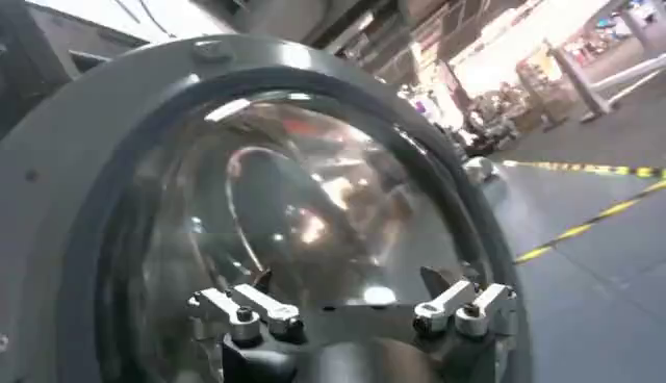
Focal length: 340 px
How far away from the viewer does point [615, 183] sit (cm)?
Point [615, 183] sits about 165.9 cm away.

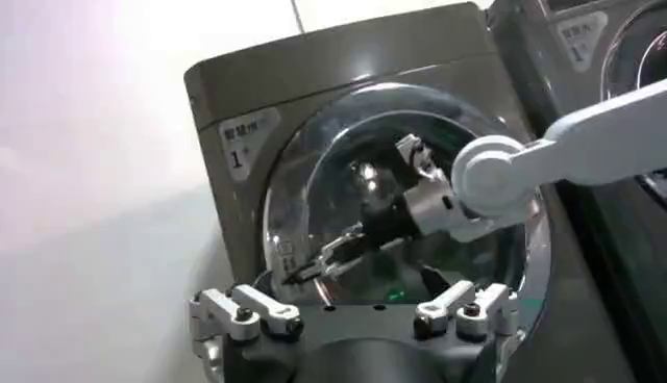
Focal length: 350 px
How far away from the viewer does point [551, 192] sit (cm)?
Point [551, 192] sits about 73.5 cm away.

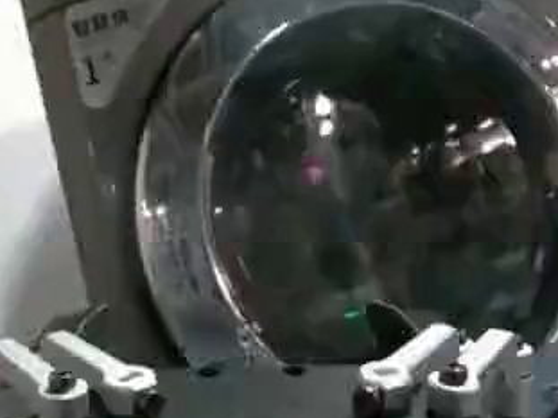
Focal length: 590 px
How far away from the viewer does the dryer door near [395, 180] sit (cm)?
The dryer door near [395, 180] sits about 73.0 cm away.

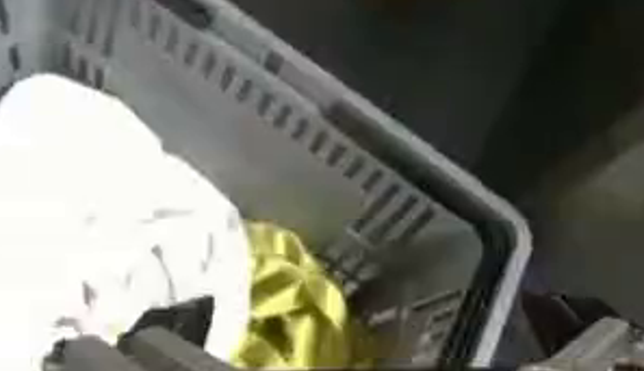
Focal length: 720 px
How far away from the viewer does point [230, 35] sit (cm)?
Point [230, 35] sits about 48.1 cm away.

